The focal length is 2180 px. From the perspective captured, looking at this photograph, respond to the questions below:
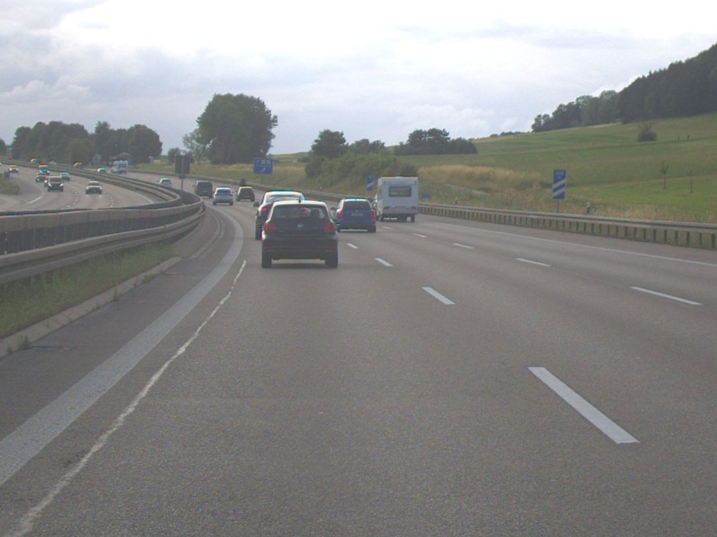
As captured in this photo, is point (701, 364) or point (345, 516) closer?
point (345, 516)

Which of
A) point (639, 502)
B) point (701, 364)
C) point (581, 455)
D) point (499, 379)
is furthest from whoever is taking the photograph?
point (701, 364)

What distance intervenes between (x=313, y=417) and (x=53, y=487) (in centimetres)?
389

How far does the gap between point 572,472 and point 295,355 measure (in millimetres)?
8521

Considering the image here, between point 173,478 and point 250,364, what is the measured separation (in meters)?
7.59

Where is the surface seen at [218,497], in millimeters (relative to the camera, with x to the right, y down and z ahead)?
(-702, 1142, 10935)

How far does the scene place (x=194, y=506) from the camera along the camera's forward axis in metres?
10.6

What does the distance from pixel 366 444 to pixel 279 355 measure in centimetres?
702

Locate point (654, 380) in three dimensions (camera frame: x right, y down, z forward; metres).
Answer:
(2.44, 0.92, 17.97)

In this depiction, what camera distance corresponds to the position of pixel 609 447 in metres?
13.3

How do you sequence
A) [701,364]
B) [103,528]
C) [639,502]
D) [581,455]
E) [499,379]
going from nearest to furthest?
[103,528]
[639,502]
[581,455]
[499,379]
[701,364]

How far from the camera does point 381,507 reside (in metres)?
10.7

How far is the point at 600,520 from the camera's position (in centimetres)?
1025

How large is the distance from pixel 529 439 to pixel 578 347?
8391mm

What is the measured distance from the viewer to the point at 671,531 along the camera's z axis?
32.6 ft

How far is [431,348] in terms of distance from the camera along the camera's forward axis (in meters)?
21.6

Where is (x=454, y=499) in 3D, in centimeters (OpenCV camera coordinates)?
(48, 115, 1098)

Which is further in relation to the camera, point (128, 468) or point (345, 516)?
point (128, 468)

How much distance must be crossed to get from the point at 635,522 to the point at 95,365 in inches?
374

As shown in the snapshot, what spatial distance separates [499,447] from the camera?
1313 centimetres

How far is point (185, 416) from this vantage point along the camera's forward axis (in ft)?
49.1

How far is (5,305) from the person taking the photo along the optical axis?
23.5 m

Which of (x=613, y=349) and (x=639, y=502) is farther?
(x=613, y=349)
